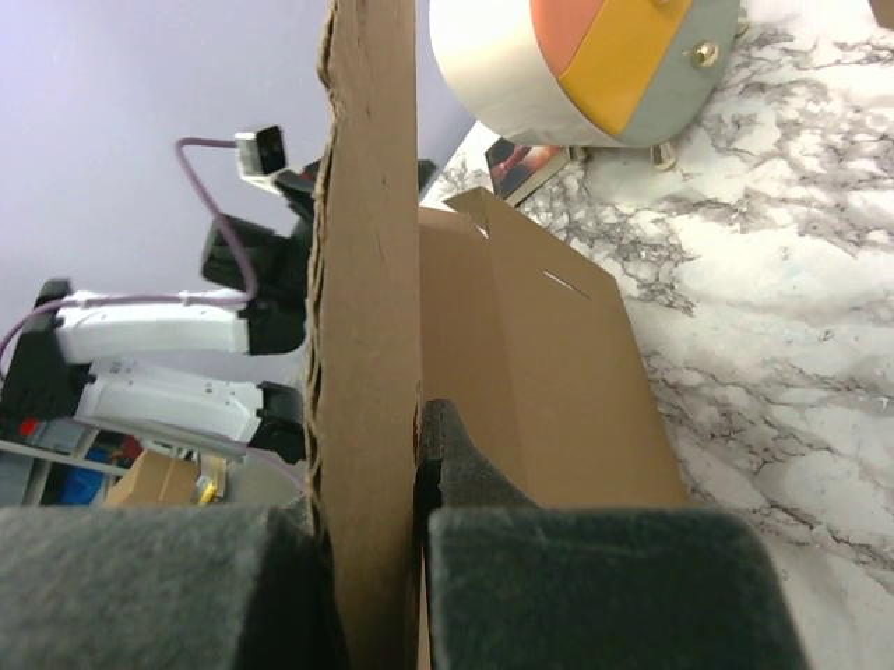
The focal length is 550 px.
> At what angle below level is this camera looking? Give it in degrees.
36 degrees
